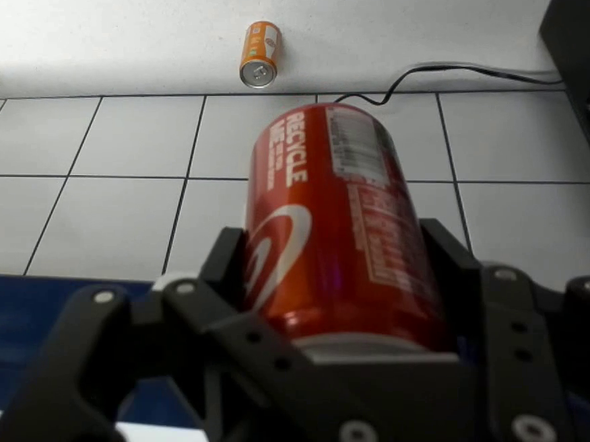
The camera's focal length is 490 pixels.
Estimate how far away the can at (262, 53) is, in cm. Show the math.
Actual size ≈ 5.0 cm
Edge pixels: (242, 52), (275, 55)
Size in the image = √((275 − 242)² + (55 − 52)²) = 33 px
Distance = focal length × actual size / size in the image = 490 × 5.0 / 33 = 74.2 cm
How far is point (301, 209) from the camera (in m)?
0.140
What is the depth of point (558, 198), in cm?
68.5
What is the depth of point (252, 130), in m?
0.838
